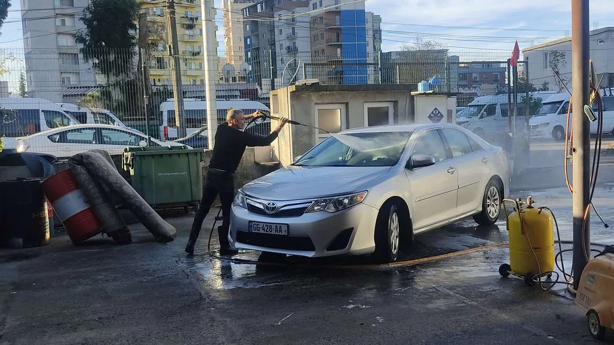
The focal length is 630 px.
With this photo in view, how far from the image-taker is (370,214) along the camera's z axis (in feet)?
21.2

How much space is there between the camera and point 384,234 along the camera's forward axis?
6712 mm

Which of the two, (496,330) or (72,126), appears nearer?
(496,330)

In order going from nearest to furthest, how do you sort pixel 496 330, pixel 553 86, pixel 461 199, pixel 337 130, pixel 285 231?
1. pixel 496 330
2. pixel 285 231
3. pixel 461 199
4. pixel 337 130
5. pixel 553 86

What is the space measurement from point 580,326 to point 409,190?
110 inches

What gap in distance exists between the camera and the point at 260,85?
639 inches

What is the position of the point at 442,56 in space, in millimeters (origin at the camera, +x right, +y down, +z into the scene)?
(3926, -3369, 18268)

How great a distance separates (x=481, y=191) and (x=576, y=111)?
140 inches

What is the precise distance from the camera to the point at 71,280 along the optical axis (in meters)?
6.92

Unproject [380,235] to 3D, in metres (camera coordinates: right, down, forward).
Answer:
(0.78, 0.67, 6.71)

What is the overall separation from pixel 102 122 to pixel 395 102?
29.4 feet

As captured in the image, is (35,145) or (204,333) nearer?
(204,333)

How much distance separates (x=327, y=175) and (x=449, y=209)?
1872mm

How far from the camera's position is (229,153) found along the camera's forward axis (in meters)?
7.88

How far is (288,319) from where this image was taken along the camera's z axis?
201 inches

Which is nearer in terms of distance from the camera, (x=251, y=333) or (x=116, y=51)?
(x=251, y=333)

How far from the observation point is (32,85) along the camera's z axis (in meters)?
14.7

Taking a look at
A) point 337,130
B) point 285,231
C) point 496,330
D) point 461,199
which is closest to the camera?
point 496,330

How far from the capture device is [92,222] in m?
9.00

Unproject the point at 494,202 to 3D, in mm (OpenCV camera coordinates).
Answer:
(2715, 435, 9035)

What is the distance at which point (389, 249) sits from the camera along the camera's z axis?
6.76 metres

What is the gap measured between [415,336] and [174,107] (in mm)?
19186

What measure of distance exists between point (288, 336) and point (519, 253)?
2.43 metres
